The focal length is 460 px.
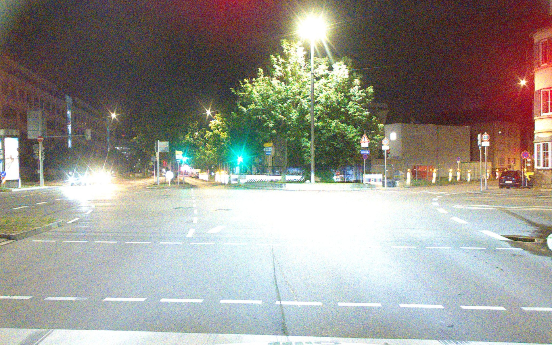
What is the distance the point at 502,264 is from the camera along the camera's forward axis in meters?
7.62

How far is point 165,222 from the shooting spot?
44.1 ft

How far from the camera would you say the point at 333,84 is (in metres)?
42.2

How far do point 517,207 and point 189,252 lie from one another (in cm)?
1375

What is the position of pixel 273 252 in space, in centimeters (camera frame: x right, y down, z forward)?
(-12, 149, 875)

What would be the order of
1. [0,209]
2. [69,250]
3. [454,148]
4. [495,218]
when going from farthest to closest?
[454,148] > [0,209] > [495,218] > [69,250]

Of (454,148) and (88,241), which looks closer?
(88,241)

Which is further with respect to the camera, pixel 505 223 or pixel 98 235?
pixel 505 223

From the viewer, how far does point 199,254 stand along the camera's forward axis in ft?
27.8

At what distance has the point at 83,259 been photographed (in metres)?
8.05

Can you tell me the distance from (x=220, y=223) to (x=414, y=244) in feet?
19.2

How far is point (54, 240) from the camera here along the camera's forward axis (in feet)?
33.3

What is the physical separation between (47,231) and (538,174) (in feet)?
95.4

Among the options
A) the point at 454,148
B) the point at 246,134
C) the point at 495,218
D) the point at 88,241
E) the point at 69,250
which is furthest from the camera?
the point at 454,148

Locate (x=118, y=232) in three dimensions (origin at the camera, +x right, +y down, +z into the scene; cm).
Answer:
(-407, 149, 1162)

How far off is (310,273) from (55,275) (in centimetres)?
377

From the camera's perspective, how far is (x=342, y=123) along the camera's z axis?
147ft

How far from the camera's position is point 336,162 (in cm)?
4808

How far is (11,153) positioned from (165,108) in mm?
21520

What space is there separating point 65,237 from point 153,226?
8.21 ft

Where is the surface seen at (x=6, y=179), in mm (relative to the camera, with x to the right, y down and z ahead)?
(-21512, 760, 36457)

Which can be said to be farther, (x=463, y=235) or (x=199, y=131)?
(x=199, y=131)

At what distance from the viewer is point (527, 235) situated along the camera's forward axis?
35.6 feet
